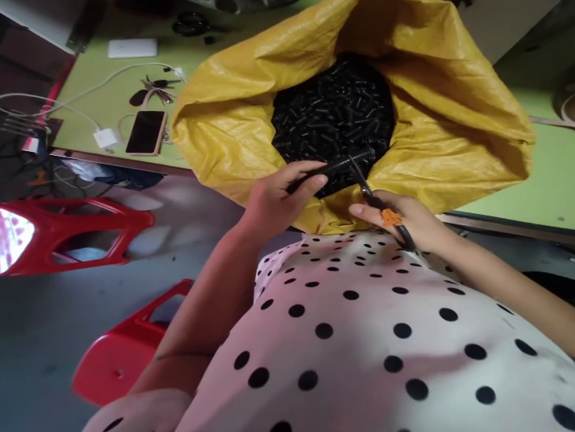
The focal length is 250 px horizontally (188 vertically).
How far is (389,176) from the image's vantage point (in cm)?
39.8

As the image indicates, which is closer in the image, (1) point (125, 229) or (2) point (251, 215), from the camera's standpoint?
(2) point (251, 215)

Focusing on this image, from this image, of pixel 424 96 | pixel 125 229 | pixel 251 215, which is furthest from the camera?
pixel 125 229

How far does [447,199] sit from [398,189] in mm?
88

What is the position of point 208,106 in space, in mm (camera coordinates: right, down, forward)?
(-122, -222, 379)

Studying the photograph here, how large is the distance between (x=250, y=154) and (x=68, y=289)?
6.323ft

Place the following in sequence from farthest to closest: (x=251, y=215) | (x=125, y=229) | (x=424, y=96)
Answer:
(x=125, y=229)
(x=424, y=96)
(x=251, y=215)

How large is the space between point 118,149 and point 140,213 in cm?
103.2

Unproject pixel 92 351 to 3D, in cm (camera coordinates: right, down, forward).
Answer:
(-68.1, 62.5, 109.9)

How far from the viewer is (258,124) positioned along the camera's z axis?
0.404 meters

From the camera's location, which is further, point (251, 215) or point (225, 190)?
point (225, 190)

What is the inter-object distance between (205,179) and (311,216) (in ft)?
0.614

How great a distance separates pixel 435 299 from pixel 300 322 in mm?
105

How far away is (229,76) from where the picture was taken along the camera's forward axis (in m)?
0.327

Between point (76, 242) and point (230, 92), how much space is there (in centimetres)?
213.1

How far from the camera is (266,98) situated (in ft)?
1.368

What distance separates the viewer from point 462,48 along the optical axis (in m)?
0.258

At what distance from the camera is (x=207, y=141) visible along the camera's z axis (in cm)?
37.9

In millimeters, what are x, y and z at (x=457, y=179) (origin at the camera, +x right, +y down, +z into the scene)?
(288, -80, 378)

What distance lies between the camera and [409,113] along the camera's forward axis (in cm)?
37.7

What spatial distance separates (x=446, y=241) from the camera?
26.2cm

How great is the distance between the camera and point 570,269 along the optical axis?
4.189 feet
